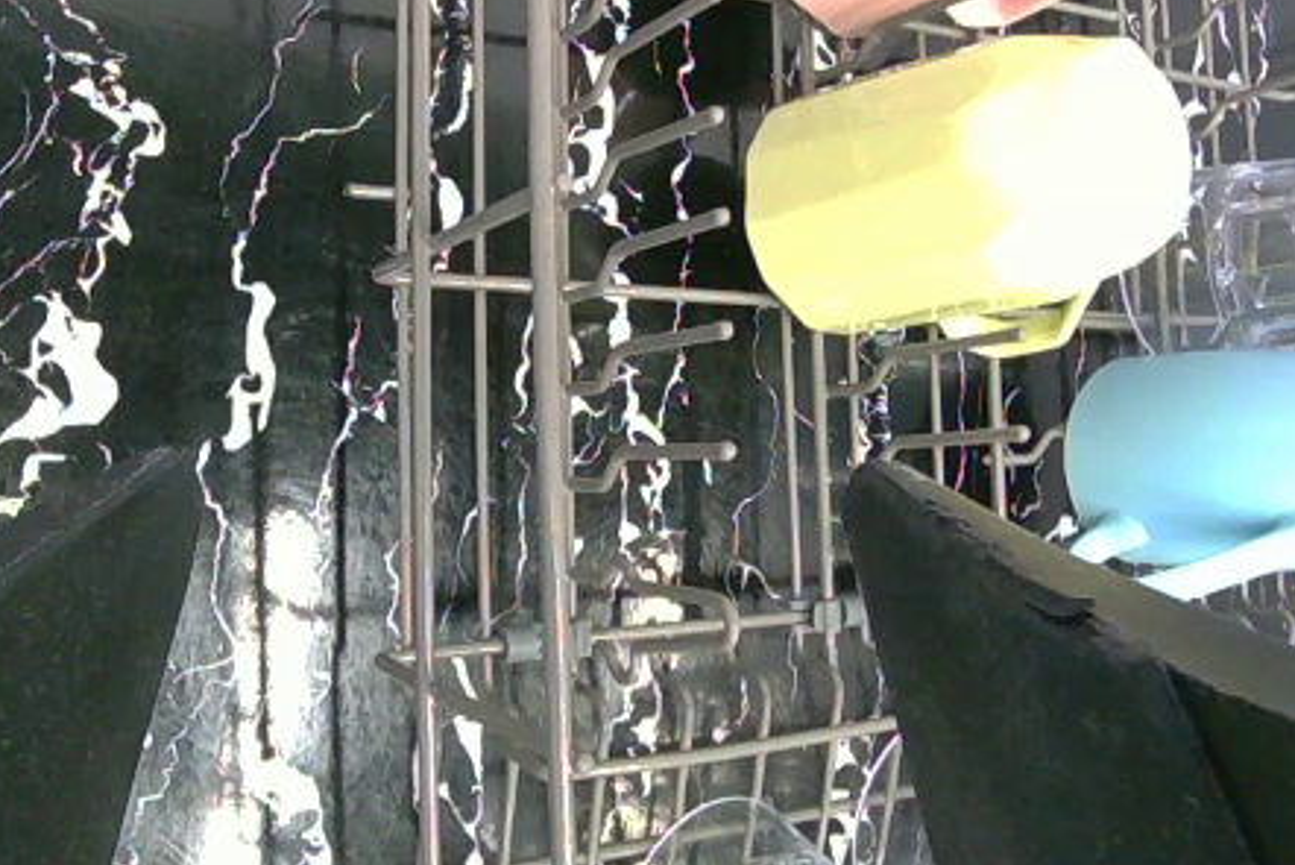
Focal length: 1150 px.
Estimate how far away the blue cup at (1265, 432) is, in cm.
40.2
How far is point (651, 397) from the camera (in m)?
0.414
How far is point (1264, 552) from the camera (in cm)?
37.0
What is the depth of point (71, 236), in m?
0.337
